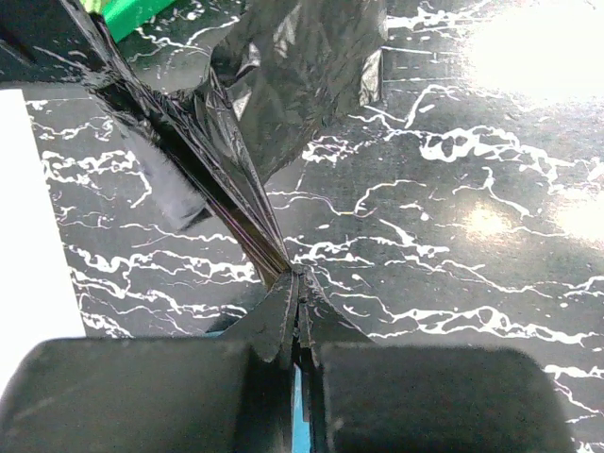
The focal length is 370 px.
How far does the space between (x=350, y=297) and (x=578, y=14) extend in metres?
0.285

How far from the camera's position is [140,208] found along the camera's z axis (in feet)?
1.487

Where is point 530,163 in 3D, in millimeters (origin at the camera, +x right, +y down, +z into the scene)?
(175, -51, 280)

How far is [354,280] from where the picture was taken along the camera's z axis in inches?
14.57

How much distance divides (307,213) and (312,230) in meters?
0.018

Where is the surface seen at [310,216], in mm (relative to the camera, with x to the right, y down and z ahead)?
(7, -13, 367)

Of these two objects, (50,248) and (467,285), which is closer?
(467,285)

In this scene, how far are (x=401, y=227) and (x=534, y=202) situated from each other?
10.6 centimetres

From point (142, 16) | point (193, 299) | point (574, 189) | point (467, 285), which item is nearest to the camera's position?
point (574, 189)

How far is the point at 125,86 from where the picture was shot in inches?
5.56

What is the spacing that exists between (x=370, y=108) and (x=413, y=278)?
0.160 metres

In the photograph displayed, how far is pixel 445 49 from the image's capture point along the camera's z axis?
27.8 cm

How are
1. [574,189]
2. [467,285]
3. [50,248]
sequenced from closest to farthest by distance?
[574,189] < [467,285] < [50,248]

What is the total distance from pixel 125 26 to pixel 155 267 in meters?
0.276

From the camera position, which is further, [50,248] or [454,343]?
[50,248]

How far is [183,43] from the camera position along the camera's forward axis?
0.362 m

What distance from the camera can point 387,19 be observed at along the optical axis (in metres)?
0.286

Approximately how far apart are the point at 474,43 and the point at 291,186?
0.633 feet

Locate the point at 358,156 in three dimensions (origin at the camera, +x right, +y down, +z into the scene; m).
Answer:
(0.049, -0.066, 0.329)

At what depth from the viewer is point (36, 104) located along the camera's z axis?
0.468 m

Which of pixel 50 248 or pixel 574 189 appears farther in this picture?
pixel 50 248

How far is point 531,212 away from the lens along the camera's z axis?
290mm

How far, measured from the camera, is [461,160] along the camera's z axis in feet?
0.978
